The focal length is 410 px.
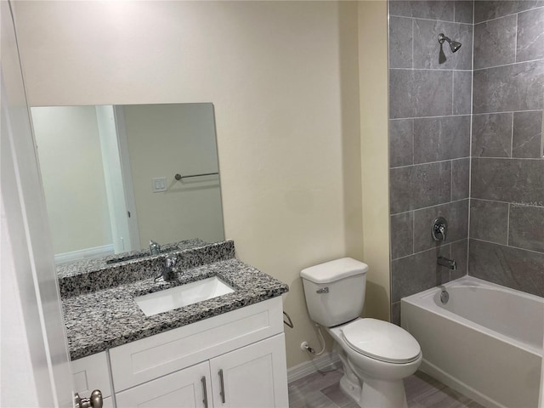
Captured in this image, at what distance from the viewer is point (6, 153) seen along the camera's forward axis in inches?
15.7

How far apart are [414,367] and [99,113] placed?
1977mm

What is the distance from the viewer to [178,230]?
2158 mm

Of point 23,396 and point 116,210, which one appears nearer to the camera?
point 23,396

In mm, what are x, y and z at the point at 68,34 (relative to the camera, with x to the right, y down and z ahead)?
(-872, -726, 1760)

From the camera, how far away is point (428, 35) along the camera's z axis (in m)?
2.58

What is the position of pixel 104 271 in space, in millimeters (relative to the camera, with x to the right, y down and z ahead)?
(-793, 321, 1951)

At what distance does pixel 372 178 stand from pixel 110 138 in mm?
1596

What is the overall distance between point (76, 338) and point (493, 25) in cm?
295

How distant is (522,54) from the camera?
8.30ft

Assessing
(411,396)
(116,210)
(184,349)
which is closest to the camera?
(184,349)

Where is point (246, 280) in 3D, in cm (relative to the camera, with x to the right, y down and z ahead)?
(-12, 36, 195)

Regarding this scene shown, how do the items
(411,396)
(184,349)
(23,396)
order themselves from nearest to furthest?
(23,396) < (184,349) < (411,396)

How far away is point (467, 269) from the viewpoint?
306 cm

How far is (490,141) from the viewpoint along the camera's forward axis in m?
2.77

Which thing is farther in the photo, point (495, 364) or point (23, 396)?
point (495, 364)

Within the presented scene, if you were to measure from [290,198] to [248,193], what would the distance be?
286mm

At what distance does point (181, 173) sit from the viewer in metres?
2.13

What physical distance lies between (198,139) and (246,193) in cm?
40

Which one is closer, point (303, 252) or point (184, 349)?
point (184, 349)

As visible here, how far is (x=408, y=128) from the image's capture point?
8.42 ft

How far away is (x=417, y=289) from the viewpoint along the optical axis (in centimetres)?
280

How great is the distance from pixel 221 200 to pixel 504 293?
201 cm
